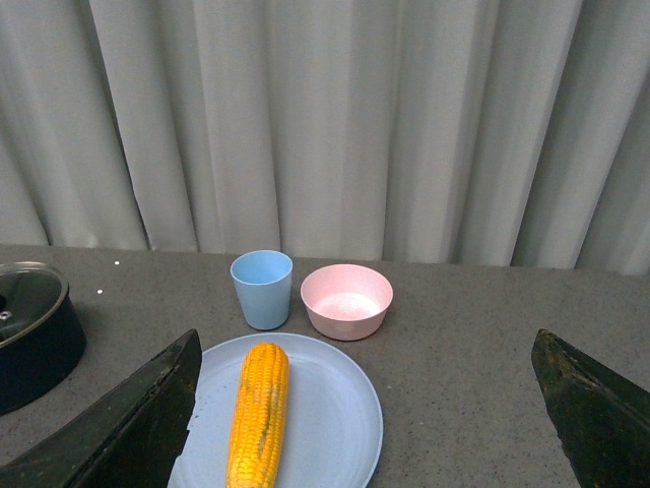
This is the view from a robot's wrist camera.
Operator: Distance from the corn located at 258,414 to the spot at pixel 381,148?
Robot: 15.7 inches.
Operator: Checking: how far is the corn located at 258,414 from my camera right now?
Robot: 14.0 inches.
Operator: From the camera, how far is the spot at pixel 333,472?
Robot: 14.0 inches.
Operator: From the spot at pixel 441,398, how far is the spot at pixel 511,187?
Robot: 13.5 inches.
Operator: Say whether the spot at pixel 414,223 is located less than 40 inches from the camera that shot this.
Robot: Yes.
Operator: Give me the depth of the spot at pixel 441,398.
Robot: 17.0 inches.
Operator: Work out how far the spot at pixel 561,100 is from the camera's viewpoint.
Robot: 22.1 inches.
